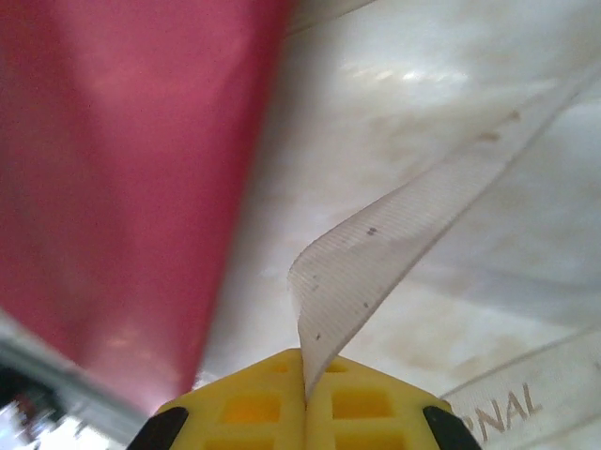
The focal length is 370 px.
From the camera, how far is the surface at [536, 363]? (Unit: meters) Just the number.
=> 0.165
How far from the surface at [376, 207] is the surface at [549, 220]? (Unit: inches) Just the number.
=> 2.6
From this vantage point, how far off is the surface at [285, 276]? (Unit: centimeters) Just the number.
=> 20.7
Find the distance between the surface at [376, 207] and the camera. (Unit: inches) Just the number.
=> 6.2
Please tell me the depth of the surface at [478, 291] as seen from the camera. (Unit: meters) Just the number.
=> 0.163
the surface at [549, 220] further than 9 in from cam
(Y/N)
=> N
